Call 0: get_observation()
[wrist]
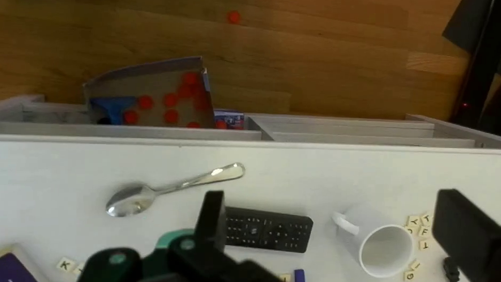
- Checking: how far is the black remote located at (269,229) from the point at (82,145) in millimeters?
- 281 millimetres
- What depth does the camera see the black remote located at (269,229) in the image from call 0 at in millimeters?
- 569 millimetres
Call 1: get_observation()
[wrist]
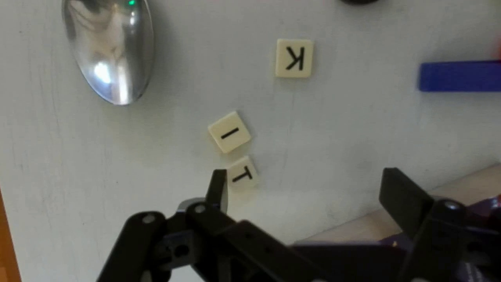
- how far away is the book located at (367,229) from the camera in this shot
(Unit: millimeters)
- 172 millimetres
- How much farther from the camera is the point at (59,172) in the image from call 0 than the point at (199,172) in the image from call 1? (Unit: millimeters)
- 349 millimetres
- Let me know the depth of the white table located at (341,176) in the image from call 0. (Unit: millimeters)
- 593 millimetres
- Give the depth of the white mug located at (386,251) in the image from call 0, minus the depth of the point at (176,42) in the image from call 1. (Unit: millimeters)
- 431 millimetres
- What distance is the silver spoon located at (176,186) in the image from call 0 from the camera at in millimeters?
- 551 millimetres
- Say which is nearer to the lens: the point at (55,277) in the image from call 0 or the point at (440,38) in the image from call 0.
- the point at (55,277) in the image from call 0
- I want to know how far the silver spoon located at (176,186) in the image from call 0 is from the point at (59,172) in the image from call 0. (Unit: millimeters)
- 152 millimetres
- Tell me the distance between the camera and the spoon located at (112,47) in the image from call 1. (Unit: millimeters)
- 125 millimetres
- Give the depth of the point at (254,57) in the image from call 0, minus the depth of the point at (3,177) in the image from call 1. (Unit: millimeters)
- 987 millimetres
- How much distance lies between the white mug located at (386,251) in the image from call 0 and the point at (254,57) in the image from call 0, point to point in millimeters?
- 736 millimetres
